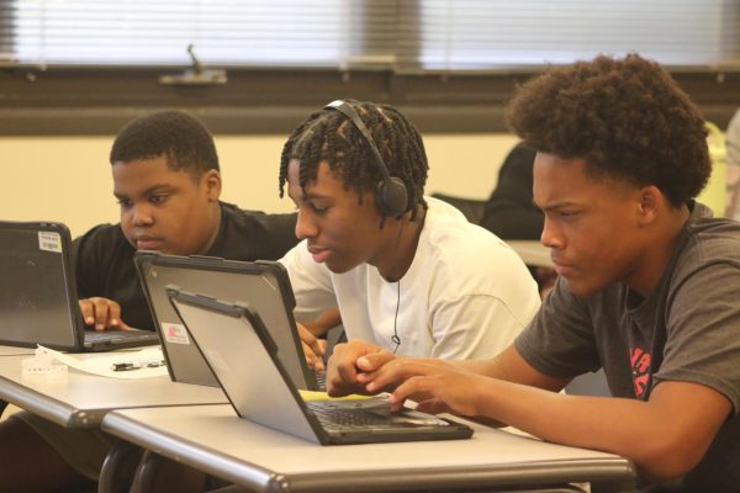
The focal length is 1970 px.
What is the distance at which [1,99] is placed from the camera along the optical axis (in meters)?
6.24

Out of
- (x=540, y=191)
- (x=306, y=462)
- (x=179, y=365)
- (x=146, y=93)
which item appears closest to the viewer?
(x=306, y=462)

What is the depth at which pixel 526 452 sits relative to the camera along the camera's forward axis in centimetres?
244

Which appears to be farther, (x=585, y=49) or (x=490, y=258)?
(x=585, y=49)

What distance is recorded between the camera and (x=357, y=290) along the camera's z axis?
12.6 ft

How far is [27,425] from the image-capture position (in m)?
3.89

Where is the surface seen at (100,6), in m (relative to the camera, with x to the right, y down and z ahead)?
(-0.86, -0.76, 6.29)

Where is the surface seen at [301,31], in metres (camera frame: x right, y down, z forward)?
(-0.23, -0.73, 6.71)

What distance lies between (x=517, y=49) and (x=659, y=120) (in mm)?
4644

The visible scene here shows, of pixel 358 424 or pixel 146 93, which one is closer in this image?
pixel 358 424

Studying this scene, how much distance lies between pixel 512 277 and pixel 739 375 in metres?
1.00

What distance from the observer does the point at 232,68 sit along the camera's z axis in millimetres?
6613

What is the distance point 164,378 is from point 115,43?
127 inches

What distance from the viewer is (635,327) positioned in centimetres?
285

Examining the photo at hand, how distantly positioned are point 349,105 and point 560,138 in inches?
35.4

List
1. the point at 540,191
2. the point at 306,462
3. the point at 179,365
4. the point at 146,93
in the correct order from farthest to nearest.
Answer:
1. the point at 146,93
2. the point at 179,365
3. the point at 540,191
4. the point at 306,462

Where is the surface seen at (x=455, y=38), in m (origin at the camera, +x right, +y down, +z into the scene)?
(0.31, -0.75, 7.08)

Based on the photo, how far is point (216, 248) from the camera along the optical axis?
4.50 meters

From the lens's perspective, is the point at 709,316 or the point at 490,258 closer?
the point at 709,316

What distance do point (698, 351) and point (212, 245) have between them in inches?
85.6

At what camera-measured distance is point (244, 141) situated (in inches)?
257

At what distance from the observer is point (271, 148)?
258 inches

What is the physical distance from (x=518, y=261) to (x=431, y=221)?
7.5 inches
